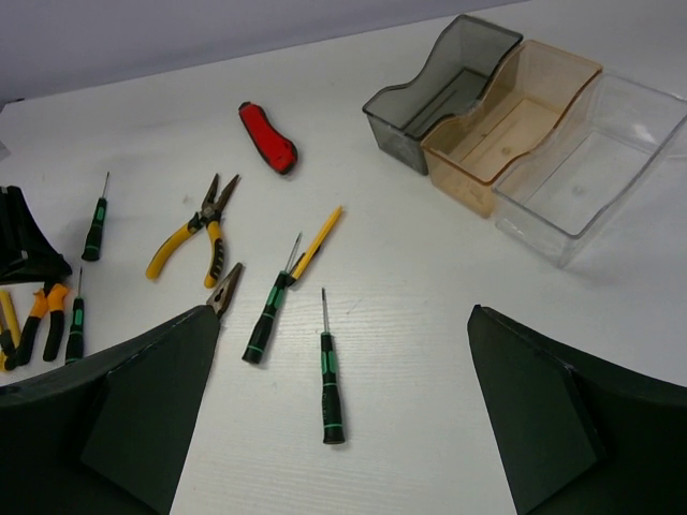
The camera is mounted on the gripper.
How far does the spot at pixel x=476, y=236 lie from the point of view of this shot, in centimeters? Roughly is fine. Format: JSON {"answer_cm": 40}
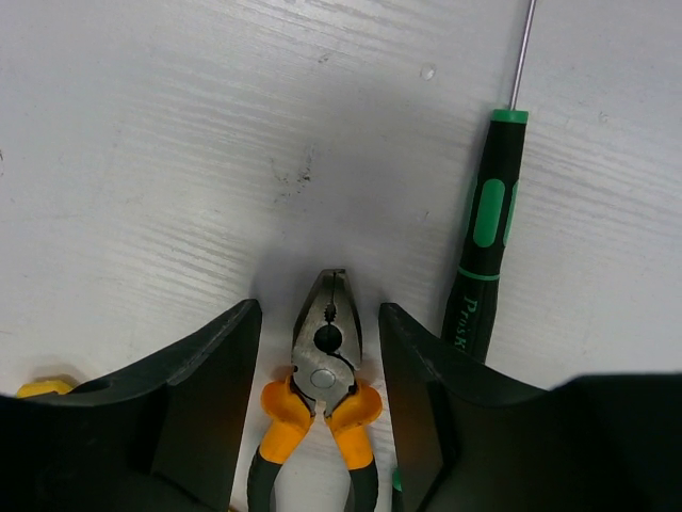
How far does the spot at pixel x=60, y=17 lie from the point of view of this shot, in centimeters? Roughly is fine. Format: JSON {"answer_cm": 11}
